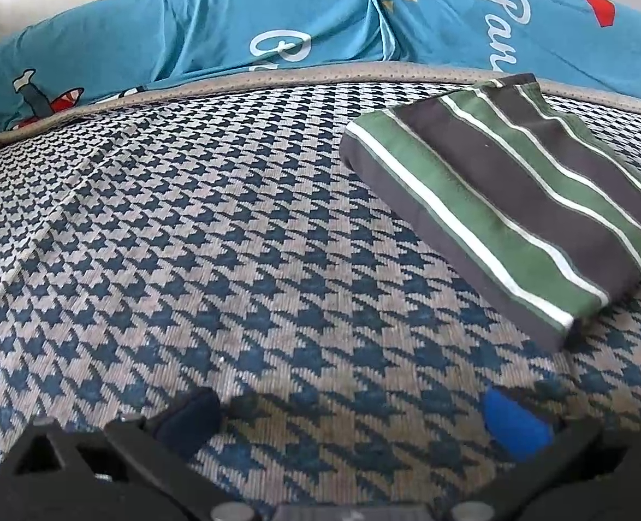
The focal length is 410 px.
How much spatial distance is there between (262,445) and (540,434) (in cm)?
9.3

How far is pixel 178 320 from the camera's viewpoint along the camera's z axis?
18.4 cm

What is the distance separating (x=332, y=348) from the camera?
16.7 cm

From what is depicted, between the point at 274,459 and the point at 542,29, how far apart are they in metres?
0.58

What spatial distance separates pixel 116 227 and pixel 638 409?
12.47 inches

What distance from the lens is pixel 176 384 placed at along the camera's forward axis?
156 mm

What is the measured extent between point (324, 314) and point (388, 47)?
0.41 m

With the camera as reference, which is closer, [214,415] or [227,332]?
[214,415]

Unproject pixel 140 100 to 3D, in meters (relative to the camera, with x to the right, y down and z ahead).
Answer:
(-0.227, -0.203, 0.450)

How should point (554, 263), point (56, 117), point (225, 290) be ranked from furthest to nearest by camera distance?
1. point (56, 117)
2. point (225, 290)
3. point (554, 263)

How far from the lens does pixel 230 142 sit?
1.112 feet

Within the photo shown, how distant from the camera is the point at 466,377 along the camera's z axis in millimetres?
150

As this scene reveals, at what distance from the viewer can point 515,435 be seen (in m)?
0.10

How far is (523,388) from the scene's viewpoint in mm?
142

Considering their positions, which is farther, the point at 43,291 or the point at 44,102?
the point at 44,102

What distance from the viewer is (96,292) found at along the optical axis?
20.5 cm

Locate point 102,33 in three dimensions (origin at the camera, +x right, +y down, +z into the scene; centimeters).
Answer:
(-30.9, -32.4, 44.9)
